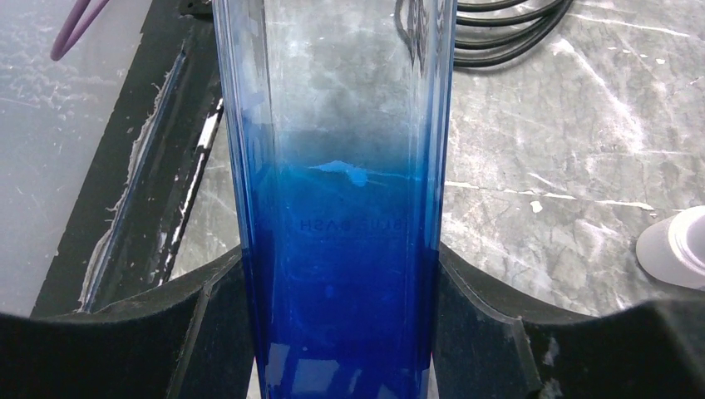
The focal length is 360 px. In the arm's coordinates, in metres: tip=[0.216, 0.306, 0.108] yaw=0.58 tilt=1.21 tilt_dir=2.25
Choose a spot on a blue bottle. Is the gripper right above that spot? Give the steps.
Blue bottle: pixel (336, 66)
Spot straight below the gripper: (345, 243)
Offset right in the picture ≈ 0.016 m, ignoring height (the point only appears left of the landing spot because of the viewpoint)
Offset up in the picture ≈ 0.032 m
Picture right, in the arm's axes = (cos(yaw), sin(yaw)) = (cos(0.58), sin(0.58)) = (0.836, 0.548)
Picture up, in the arm's axes = (-sin(yaw), cos(yaw)) = (-0.548, 0.836)
Move = offset right × picture right + offset up × picture up = 0.016 × (0.836, 0.548) + 0.032 × (-0.548, 0.836) = (-0.004, 0.036) m
Goal = tip + move = (0.216, 0.306) + (-0.004, 0.036) = (0.212, 0.342) m
Length of the move = √((-0.004)² + 0.036²) = 0.036 m
Lined up (within 0.02 m)? 0.036 ≥ 0.02, so no
